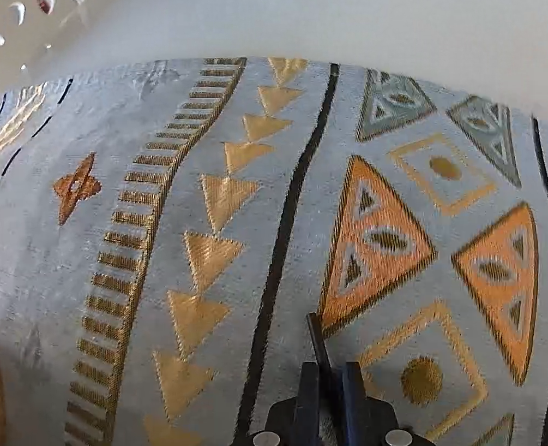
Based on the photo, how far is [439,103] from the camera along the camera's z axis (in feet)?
0.558

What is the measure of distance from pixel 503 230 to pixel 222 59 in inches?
7.73

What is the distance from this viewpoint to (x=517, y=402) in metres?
0.092

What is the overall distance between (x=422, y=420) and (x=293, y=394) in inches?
1.96

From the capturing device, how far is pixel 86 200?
0.163 m

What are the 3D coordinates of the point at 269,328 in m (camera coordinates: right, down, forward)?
(-0.002, 0.039, 0.121)

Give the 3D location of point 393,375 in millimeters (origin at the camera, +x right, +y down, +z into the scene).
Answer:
(43, 55, 107)

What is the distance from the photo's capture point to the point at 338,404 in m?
0.105

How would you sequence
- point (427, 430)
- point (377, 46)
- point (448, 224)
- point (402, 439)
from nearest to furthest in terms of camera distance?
point (402, 439), point (427, 430), point (448, 224), point (377, 46)

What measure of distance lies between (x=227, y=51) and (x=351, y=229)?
16.3 cm

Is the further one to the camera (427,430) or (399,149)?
(399,149)

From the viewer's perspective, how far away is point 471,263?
0.117 meters

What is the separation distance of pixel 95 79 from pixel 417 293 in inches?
10.95

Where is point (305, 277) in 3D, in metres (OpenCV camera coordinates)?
(0.012, 0.021, 0.126)

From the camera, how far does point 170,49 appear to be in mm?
230

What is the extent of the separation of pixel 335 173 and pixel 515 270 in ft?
0.290

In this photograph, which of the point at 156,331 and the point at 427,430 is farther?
the point at 156,331

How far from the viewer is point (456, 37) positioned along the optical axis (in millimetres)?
186

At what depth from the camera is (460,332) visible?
108mm

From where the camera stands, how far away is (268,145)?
0.534ft

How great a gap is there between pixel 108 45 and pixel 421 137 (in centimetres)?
28.6

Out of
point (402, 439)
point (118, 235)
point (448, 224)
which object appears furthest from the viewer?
point (118, 235)

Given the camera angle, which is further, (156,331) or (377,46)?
(377,46)
